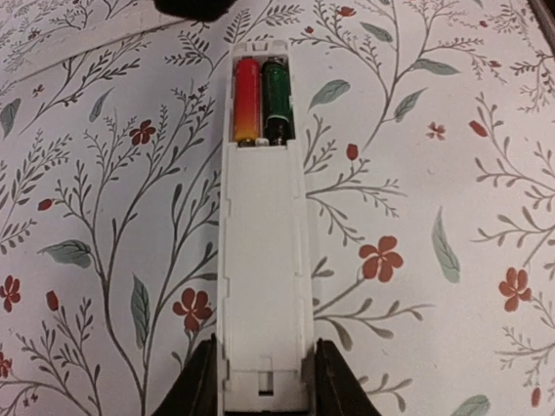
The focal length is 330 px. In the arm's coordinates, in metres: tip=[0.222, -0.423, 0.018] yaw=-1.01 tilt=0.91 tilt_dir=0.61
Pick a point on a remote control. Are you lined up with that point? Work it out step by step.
Remote control: pixel (261, 278)
Where the gripper would land if it went straight down: (266, 355)
Error right in the image ≈ -0.002 m
Error up in the image ≈ 0.024 m
Image right, in the arm's axes = (cos(yaw), sin(yaw)) = (cos(-1.01), sin(-1.01)) = (0.532, -0.847)
Image up, in the arm's axes = (-sin(yaw), cos(yaw)) = (0.847, 0.532)
Move = error right × image right + error up × image up = -0.002 × (0.532, -0.847) + 0.024 × (0.847, 0.532) = (0.019, 0.014) m
Target = tip + move = (0.222, -0.423) + (0.019, 0.014) = (0.241, -0.409) m
Distance to move = √(0.019² + 0.014²) = 0.024 m
Lined up (within 0.02 m)? 0.024 ≥ 0.02, so no
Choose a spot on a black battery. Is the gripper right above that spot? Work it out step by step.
Black battery: pixel (277, 100)
Where the gripper would land if it went straight down: (266, 355)
Error right in the image ≈ 0.005 m
Error up in the image ≈ 0.093 m
Image right, in the arm's axes = (cos(yaw), sin(yaw)) = (cos(-1.01), sin(-1.01)) = (0.532, -0.847)
Image up, in the arm's axes = (-sin(yaw), cos(yaw)) = (0.847, 0.532)
Move = error right × image right + error up × image up = 0.005 × (0.532, -0.847) + 0.093 × (0.847, 0.532) = (0.081, 0.045) m
Target = tip + move = (0.222, -0.423) + (0.081, 0.045) = (0.303, -0.378) m
Distance to move = √(0.081² + 0.045²) = 0.093 m
Lined up (within 0.02 m)? 0.093 ≥ 0.02, so no
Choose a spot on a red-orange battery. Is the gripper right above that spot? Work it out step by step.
Red-orange battery: pixel (246, 100)
Where the gripper would land if it went straight down: (266, 355)
Error right in the image ≈ -0.008 m
Error up in the image ≈ 0.092 m
Image right, in the arm's axes = (cos(yaw), sin(yaw)) = (cos(-1.01), sin(-1.01)) = (0.532, -0.847)
Image up, in the arm's axes = (-sin(yaw), cos(yaw)) = (0.847, 0.532)
Move = error right × image right + error up × image up = -0.008 × (0.532, -0.847) + 0.092 × (0.847, 0.532) = (0.074, 0.056) m
Target = tip + move = (0.222, -0.423) + (0.074, 0.056) = (0.296, -0.367) m
Distance to move = √(0.074² + 0.056²) = 0.093 m
Lined up (within 0.02 m)? 0.093 ≥ 0.02, so no
